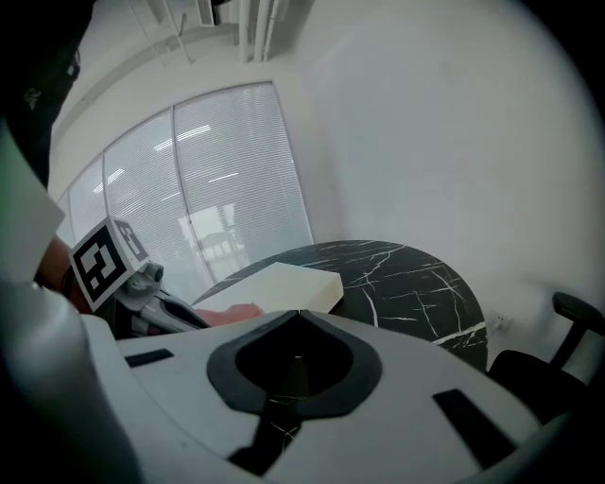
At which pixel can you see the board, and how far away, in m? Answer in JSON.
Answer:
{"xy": [284, 284], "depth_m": 0.310}

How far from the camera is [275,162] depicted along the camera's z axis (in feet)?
4.05

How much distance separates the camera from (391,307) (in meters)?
0.23

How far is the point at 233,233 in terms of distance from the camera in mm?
1244

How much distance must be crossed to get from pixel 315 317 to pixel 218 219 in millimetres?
1362

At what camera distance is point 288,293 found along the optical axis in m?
0.27

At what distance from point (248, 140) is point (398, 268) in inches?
59.01

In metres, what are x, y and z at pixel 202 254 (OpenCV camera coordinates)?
(-0.955, 0.137, 1.194)

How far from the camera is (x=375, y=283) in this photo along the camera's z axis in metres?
0.32

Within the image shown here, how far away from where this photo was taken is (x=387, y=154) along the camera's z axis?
2.119 ft

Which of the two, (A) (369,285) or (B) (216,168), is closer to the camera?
(A) (369,285)

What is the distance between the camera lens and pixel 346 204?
1.22 metres

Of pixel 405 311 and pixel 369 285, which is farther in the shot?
pixel 369 285

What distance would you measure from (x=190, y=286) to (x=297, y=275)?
1.47 meters

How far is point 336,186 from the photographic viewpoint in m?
1.29

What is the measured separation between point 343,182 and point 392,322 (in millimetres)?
1155

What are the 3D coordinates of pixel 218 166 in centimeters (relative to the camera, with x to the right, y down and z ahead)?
(-76.6, -66.8, 110.4)

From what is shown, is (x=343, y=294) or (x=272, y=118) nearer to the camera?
(x=343, y=294)
